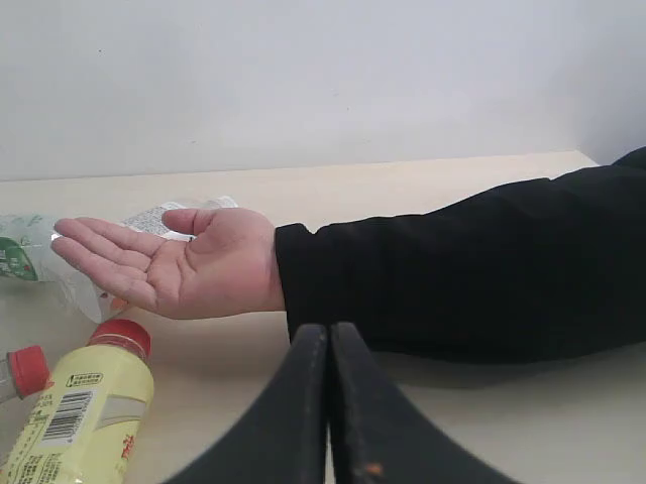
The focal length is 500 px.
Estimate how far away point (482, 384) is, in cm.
35.7
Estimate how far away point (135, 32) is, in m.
0.599
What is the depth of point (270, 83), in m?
0.642
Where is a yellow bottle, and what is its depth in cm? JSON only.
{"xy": [71, 404], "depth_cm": 27.3}
